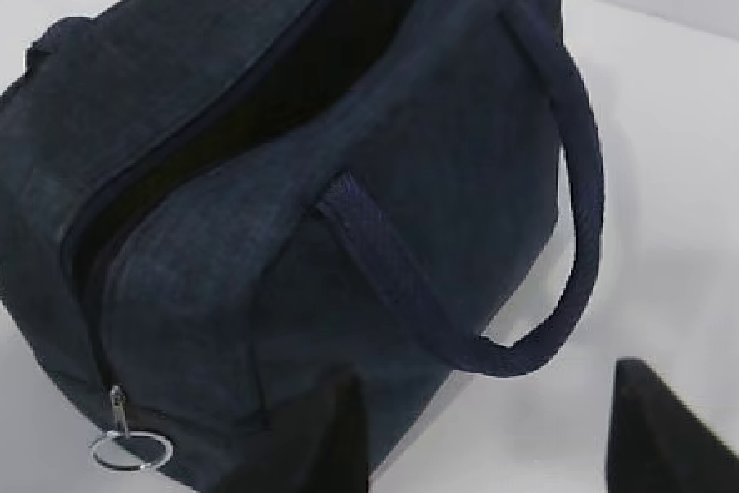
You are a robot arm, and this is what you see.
**Tell me if the tool tip is pointed at the lunch bag at (x=288, y=160) with no more than 2 centimeters of miss. Return a boolean.**
False

**Tell me whether the jaws would still fall short of the lunch bag at (x=288, y=160) once pushed 9.1 centimeters along their axis. Return a boolean.**
True

